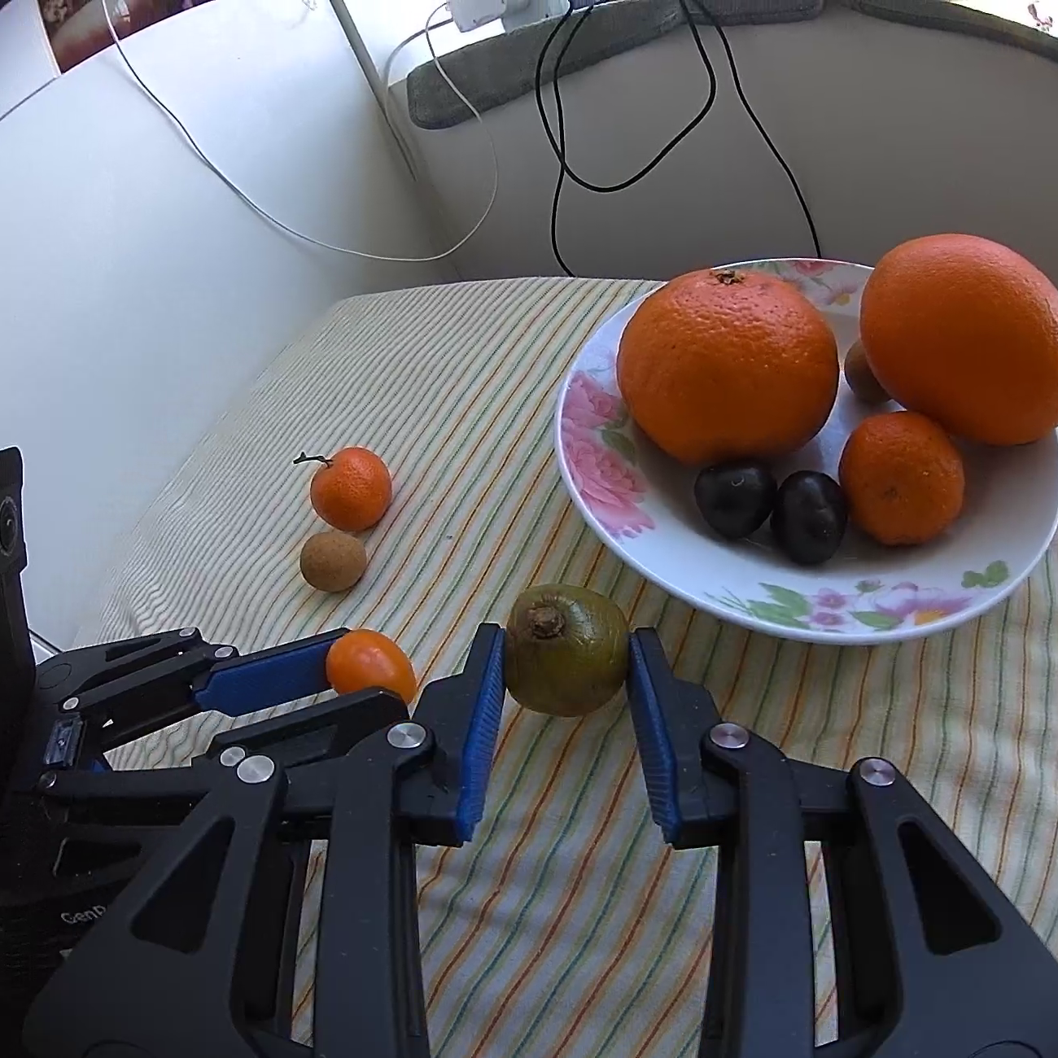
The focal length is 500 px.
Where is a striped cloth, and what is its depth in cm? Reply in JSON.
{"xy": [514, 916], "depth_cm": 9.8}
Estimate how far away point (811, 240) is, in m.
0.35
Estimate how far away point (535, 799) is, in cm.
12.0
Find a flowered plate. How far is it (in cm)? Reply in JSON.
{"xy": [872, 592], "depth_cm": 10.6}
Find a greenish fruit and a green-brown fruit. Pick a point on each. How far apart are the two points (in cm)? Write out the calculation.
Greenish fruit: at (568, 637), depth ≈ 10.7 cm
Green-brown fruit: at (334, 560), depth ≈ 18.0 cm
Offset across the image ≈ 9.0 cm
Depth offset = 18.0 - 10.7 = 7.3 cm
Distance = √(offset across the image² + depth offset²) = √(9.0² + 7.3²) = 11.6 cm
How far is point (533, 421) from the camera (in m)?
0.22
